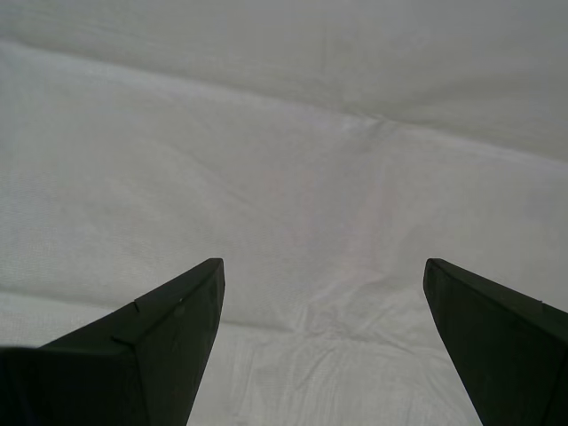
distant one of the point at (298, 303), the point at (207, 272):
point at (298, 303)
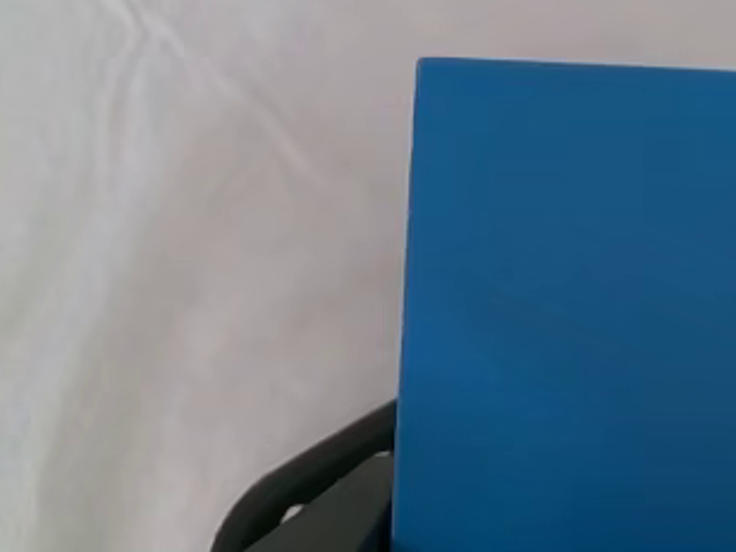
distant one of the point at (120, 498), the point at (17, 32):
point at (17, 32)
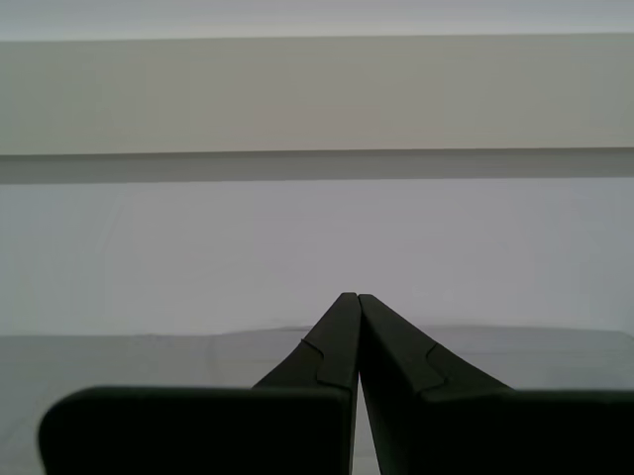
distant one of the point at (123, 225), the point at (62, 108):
point at (123, 225)
